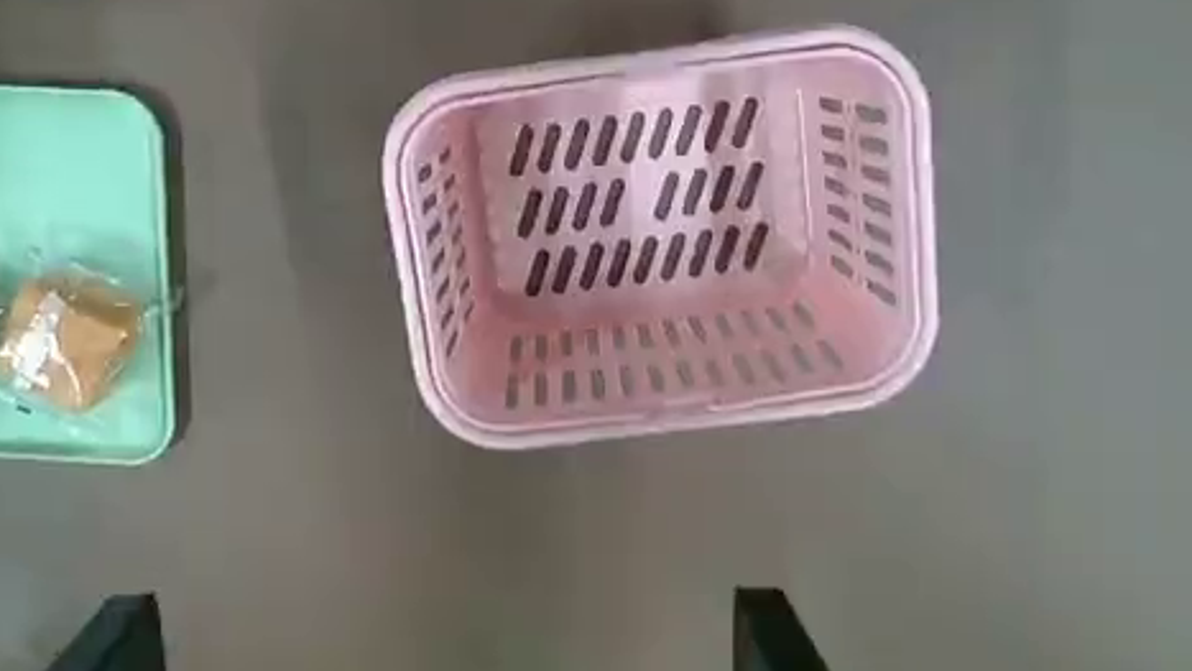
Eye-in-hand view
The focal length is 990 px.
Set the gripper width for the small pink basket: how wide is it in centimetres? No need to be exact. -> Around 27 centimeters
